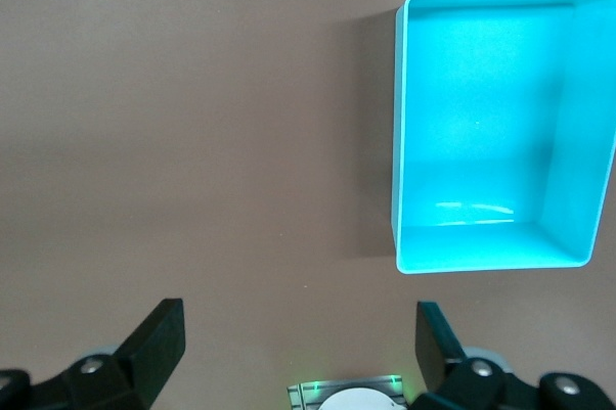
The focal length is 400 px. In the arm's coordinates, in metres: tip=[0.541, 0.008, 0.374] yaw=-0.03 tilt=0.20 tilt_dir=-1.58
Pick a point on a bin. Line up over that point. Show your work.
Bin: pixel (402, 124)
Going straight down, the gripper lands at: (317, 124)
Error right in the image ≈ 0.096 m
Error up in the image ≈ 0.017 m
Image right, in the arm's axes = (cos(yaw), sin(yaw)) = (cos(-0.03), sin(-0.03)) = (1.000, -0.030)
Image up, in the arm's axes = (-sin(yaw), cos(yaw)) = (0.030, 1.000)
Move = error right × image right + error up × image up = 0.096 × (1.000, -0.030) + 0.017 × (0.030, 1.000) = (0.097, 0.014) m
Goal = tip + move = (0.541, 0.008) + (0.097, 0.014) = (0.638, 0.022) m
Distance to move = √(0.097² + 0.014²) = 0.098 m
Lined up already (within 0.02 m)? 0.098 ≥ 0.02, so no
